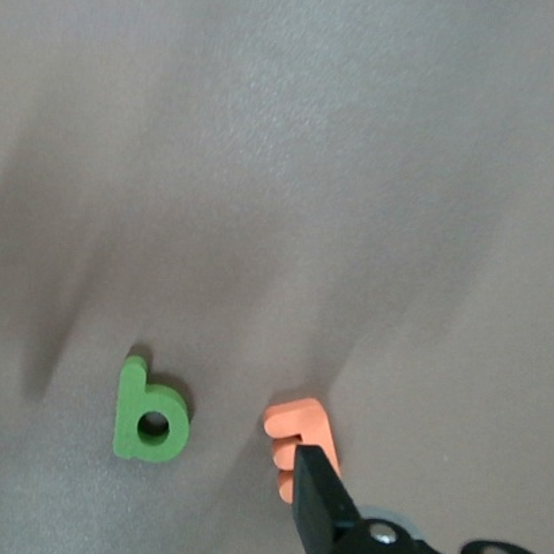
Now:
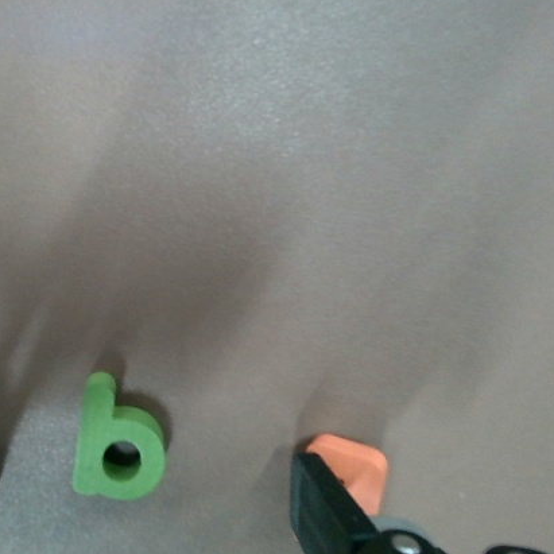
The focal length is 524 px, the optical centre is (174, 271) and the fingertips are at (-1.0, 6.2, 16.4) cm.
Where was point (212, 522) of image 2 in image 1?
[224, 486]
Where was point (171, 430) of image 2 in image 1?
[193, 404]
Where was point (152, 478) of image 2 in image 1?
[177, 444]
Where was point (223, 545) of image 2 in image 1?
[232, 507]
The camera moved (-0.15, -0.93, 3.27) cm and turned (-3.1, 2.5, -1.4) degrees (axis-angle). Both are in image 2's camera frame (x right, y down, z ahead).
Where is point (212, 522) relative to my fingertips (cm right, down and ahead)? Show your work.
Match in image 1: (224, 486)
Lens distortion: small
Without the rotation = (224, 486) rotated by (3.1, -2.5, 1.4) degrees = (195, 454)
Parallax in y = 454 − 522 = -68 px
Pixels from centre = 454 − 271 = 183 px
Depth = (focal length × move down − pixels from centre × move ahead) / parallax = (524 × (-0.93) − 183 × 3.27) / (-68) = (-487.32 − 598.41) / (-68) = -1085.73 / (-68) = 16.0 cm
Right of the camera = (x − centre x) × depth / focal length = (212 − 174) × 16.0 / 524 = 1.2 cm
Down from the camera = (y − centre y) × depth / focal length = (522 − 271) × 16.0 / 524 = 7.7 cm
From the fingertips = (right, down, depth) − fingertips = (1.2, 7.7, 16.0) − (-1.0, 6.2, 16.4) = (2.2, 1.5, -0.4) cm
Between the fingers? maybe
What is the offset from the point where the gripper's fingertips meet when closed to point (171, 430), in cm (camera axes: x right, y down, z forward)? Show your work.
Match in image 1: (193, 404)
Lens distortion: small
Without the rotation = (193, 404) rotated by (3.1, -2.5, 1.4) degrees = (167, 374)
Parallax in y = 374 − 430 = -56 px
Pixels from centre = 374 − 271 = 103 px
Depth = (focal length × move down − pixels from centre × move ahead) / parallax = (524 × (-0.93) − 103 × 3.27) / (-56) = (-487.32 − 336.81) / (-56) = -824.13 / (-56) = 14.7 cm
Right of the camera = (x − centre x) × depth / focal length = (171 − 174) × 14.7 / 524 = -0.1 cm
Down from the camera = (y − centre y) × depth / focal length = (430 − 271) × 14.7 / 524 = 4.5 cm
From the fingertips = (right, down, depth) − fingertips = (-0.1, 4.5, 14.7) − (-1.0, 6.2, 16.4) = (0.9, -1.7, -1.7) cm
Between the fingers? no
